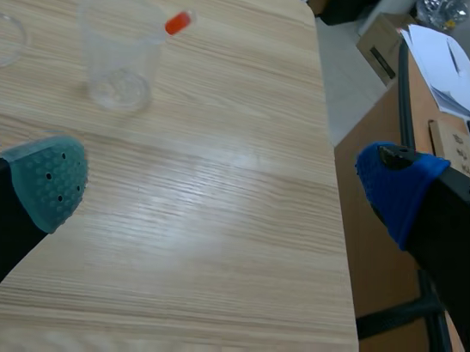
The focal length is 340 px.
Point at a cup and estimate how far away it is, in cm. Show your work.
Pixel: (124, 33)
Edge pixels: (83, 52), (159, 49)
Span in pixels = sqrt((159 - 83)^2 + (52 - 49)^2) = 76 px
Physical span: about 6.7 cm
Distance = focal length * physical span / span in pixels = 340 * 6.7 / 76 = 30.0 cm
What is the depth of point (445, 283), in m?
0.080
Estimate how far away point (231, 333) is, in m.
0.267
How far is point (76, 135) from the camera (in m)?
0.317
